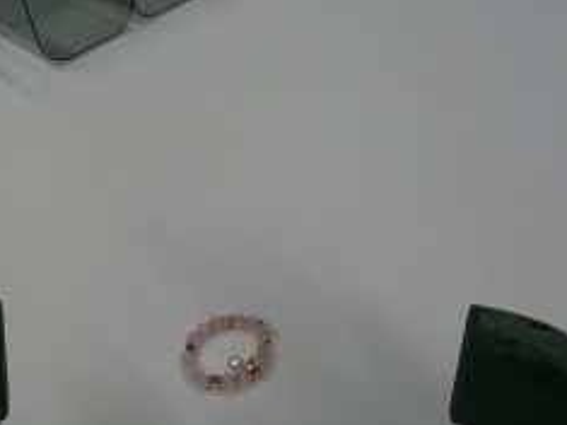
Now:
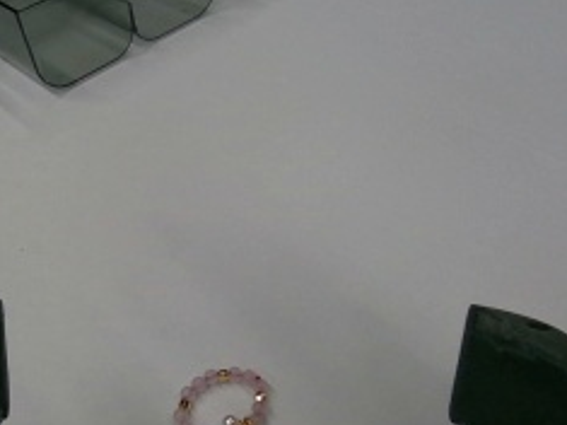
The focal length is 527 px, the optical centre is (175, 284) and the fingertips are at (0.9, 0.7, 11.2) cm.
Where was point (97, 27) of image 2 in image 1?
[96, 4]
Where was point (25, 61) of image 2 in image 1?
[27, 35]
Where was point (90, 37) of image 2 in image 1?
[89, 13]
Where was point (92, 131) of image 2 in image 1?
[93, 102]
